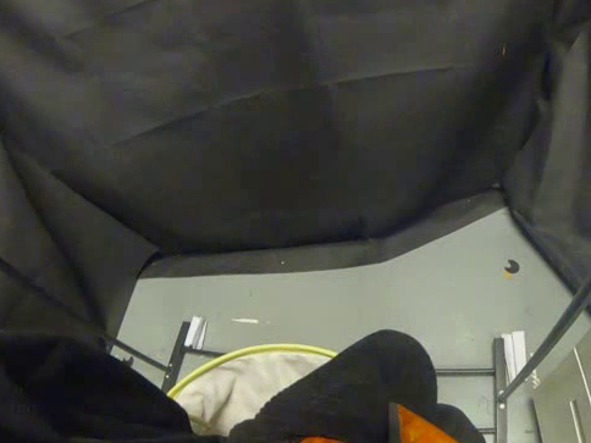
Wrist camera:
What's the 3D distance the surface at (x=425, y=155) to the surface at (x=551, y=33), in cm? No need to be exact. 47
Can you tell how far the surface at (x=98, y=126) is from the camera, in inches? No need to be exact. 34
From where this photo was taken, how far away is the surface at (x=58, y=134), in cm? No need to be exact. 86
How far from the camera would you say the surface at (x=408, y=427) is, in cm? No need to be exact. 11
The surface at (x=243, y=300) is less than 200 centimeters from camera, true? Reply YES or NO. YES
